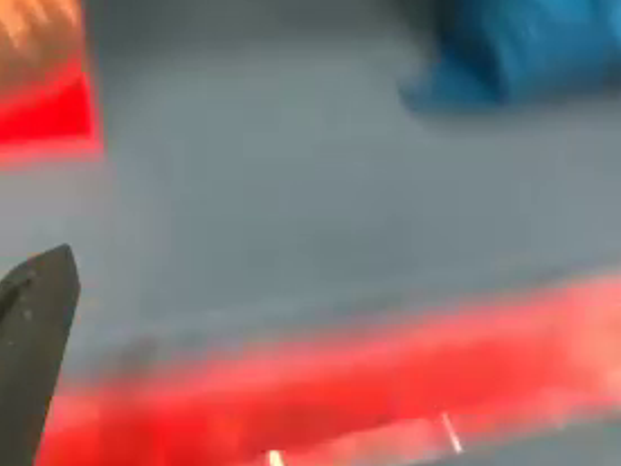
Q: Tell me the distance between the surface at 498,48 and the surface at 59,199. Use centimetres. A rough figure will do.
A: 15 cm
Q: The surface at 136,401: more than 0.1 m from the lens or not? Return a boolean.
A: true
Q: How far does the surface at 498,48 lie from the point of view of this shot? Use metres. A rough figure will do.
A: 0.25 m
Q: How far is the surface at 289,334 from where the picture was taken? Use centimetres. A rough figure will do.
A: 20 cm
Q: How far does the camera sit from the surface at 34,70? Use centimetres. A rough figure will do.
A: 22 cm
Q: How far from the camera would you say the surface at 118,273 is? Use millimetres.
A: 212 mm
